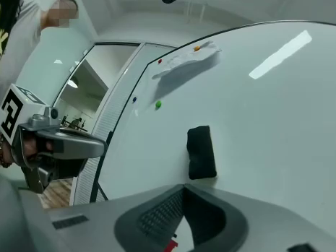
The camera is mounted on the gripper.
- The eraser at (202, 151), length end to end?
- 107 millimeters
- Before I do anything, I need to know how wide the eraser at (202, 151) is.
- 52 millimeters
